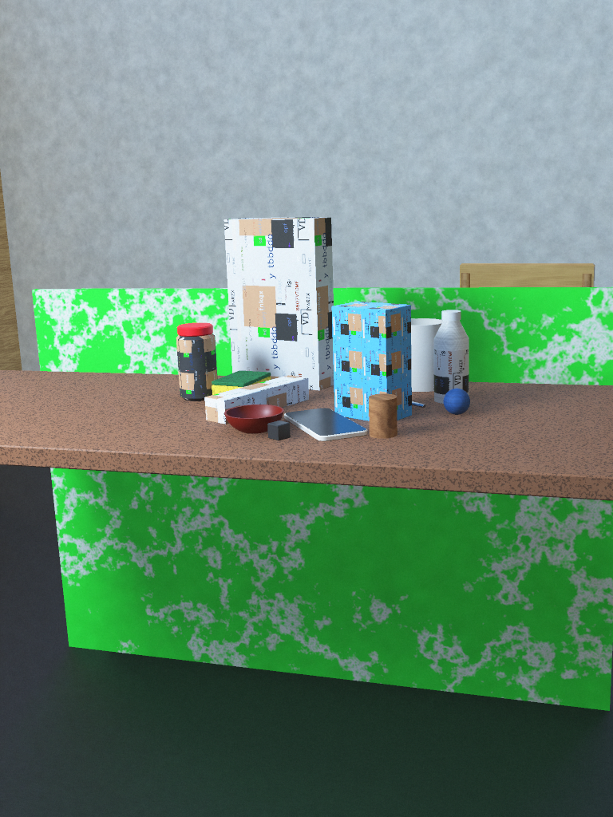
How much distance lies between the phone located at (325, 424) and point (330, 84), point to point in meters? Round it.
3.5

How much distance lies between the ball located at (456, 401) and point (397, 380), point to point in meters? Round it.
0.1

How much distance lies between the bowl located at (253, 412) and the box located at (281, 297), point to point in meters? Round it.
0.3

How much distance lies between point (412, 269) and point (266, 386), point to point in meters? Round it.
3.1

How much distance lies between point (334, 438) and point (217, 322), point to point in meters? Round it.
0.8

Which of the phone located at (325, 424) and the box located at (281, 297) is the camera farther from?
box

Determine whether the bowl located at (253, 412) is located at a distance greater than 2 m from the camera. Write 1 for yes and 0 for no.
0

